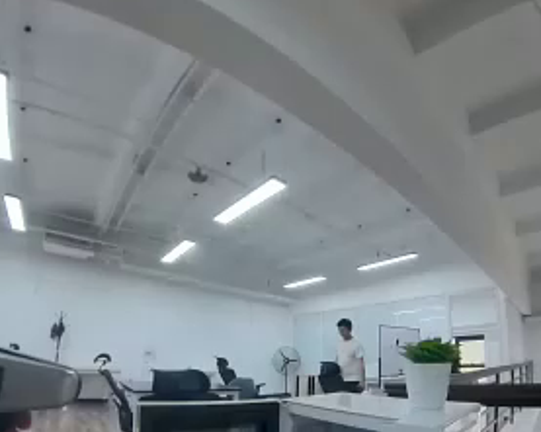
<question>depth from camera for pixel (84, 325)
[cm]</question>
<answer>about 495.9 centimetres</answer>
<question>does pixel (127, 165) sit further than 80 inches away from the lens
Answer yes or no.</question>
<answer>yes</answer>
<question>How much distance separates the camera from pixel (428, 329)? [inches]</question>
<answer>about 202.4 inches</answer>
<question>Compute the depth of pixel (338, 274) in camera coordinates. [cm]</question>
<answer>about 682.0 centimetres</answer>
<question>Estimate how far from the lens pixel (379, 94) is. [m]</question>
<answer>about 1.717 metres</answer>
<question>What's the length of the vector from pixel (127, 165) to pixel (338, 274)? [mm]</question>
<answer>about 5040 millimetres</answer>
